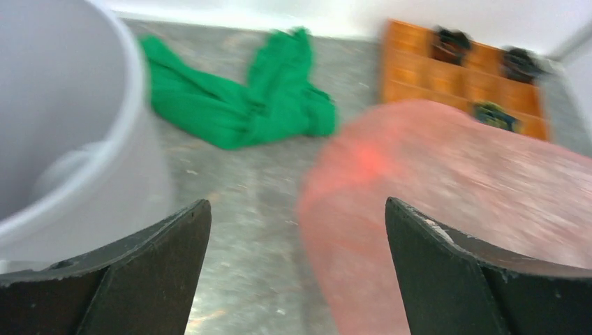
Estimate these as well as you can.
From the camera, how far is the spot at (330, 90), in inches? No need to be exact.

Around 24 inches.

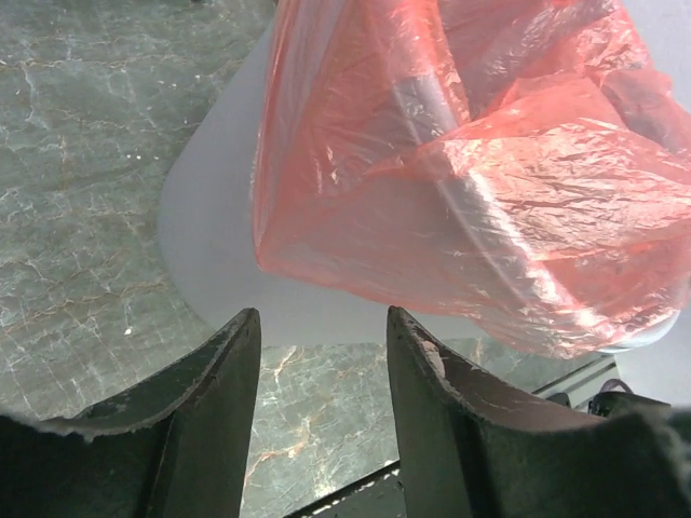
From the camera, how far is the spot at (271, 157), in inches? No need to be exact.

Around 7 inches.

